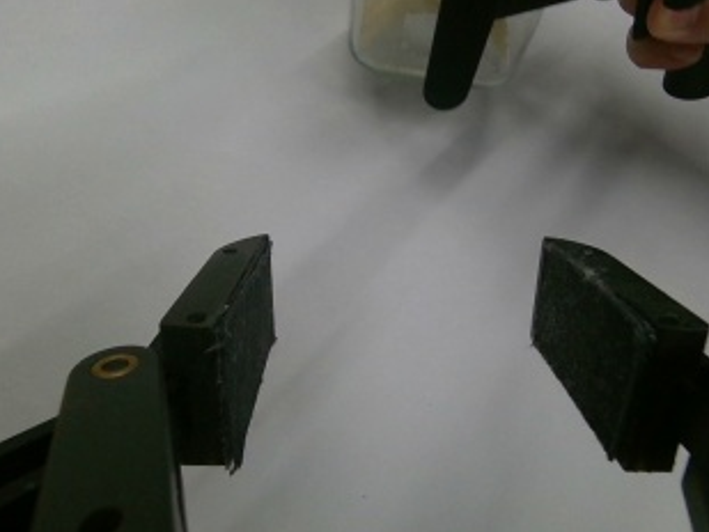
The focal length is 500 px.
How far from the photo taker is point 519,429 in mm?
167

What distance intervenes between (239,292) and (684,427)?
7.2 centimetres

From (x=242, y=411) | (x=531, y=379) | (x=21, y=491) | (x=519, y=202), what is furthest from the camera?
(x=519, y=202)

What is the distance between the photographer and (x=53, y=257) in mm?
155

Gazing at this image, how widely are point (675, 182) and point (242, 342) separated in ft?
0.84

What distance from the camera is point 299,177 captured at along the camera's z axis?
0.635 ft

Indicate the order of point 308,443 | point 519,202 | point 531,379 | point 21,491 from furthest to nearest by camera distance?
point 519,202
point 531,379
point 308,443
point 21,491

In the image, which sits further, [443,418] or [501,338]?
[501,338]

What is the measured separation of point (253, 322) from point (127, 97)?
0.470 ft

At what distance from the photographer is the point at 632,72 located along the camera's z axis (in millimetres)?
291

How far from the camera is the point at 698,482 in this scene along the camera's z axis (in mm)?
68

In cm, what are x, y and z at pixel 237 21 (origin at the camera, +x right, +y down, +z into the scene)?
(-5.4, -11.3, 22.9)

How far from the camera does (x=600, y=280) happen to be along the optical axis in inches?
3.28

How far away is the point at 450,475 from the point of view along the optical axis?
15.4 cm

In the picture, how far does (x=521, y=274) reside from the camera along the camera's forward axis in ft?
0.65

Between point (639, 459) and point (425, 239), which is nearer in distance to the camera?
point (639, 459)

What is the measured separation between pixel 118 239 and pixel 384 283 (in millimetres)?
91

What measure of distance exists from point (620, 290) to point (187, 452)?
0.07 m

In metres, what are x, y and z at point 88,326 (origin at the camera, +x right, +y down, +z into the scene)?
(-0.079, 0.018, 0.147)

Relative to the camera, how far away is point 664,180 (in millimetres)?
250

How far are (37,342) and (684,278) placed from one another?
25.3 centimetres

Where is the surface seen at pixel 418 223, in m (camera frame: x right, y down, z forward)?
(0.026, -0.017, 0.197)

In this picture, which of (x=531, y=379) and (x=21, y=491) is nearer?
(x=21, y=491)
